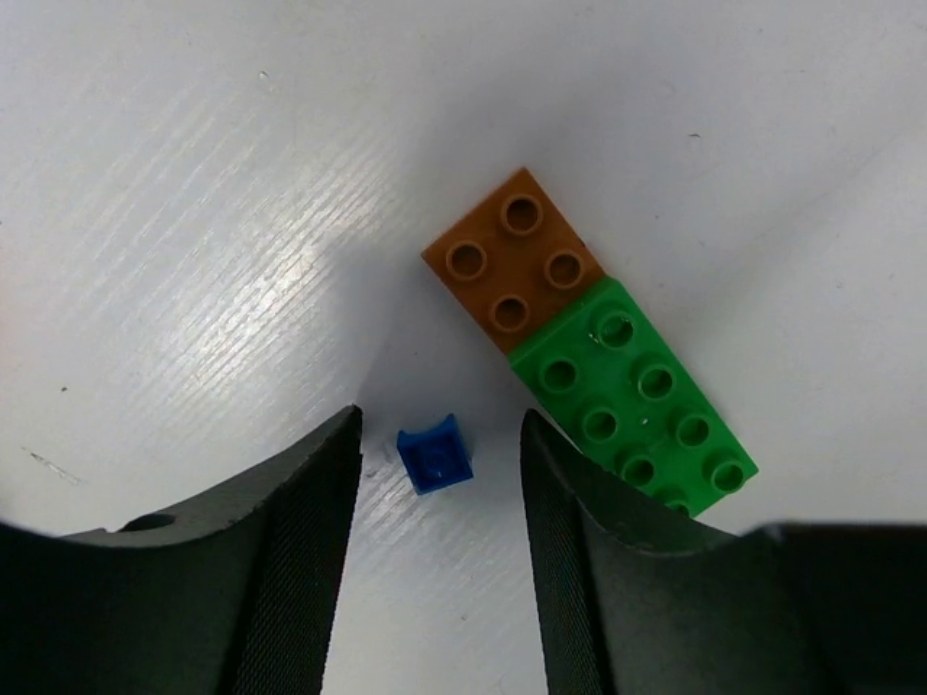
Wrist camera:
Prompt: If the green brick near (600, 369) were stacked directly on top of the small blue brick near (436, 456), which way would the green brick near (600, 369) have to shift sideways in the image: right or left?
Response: left

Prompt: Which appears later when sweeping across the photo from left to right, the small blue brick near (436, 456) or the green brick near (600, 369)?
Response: the green brick

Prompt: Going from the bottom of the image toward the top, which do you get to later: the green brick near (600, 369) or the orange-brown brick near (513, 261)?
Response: the orange-brown brick

